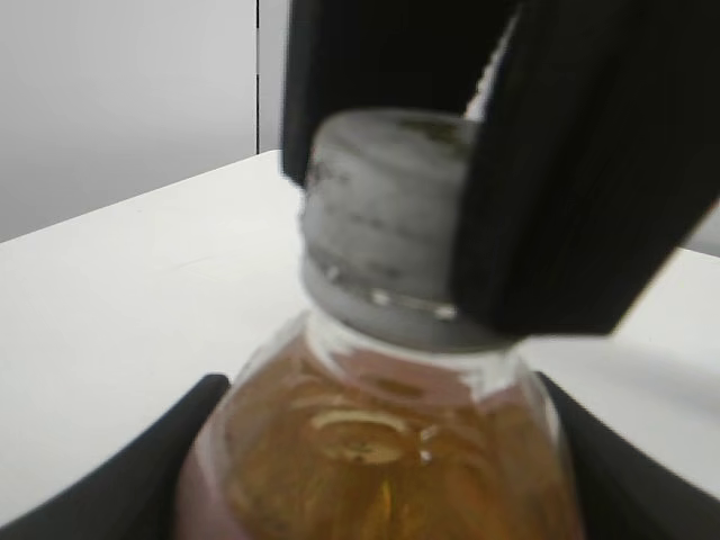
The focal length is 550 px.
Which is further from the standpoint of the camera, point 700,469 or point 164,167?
point 164,167

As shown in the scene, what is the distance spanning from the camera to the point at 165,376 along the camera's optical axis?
11.37 inches

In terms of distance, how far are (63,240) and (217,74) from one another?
323 millimetres

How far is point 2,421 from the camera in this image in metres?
0.248

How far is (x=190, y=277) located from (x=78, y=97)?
0.253 meters

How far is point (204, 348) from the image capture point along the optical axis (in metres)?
0.314

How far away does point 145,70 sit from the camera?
0.563 meters

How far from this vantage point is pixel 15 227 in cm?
50.4

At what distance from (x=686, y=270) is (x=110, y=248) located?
17.97 inches

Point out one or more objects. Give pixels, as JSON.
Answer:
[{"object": "cap", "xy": [383, 218]}]

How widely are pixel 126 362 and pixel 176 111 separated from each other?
39.2 centimetres

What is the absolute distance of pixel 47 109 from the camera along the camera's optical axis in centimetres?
49.3

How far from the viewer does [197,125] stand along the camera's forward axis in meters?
0.646

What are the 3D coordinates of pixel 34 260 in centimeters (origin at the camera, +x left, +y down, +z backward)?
(21.6, 0.4, -36.5)

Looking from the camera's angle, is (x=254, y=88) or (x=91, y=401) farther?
(x=254, y=88)

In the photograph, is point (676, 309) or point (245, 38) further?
point (245, 38)

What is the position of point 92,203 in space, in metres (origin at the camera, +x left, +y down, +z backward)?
(0.273, -0.052, -0.562)

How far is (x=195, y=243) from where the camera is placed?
0.421m
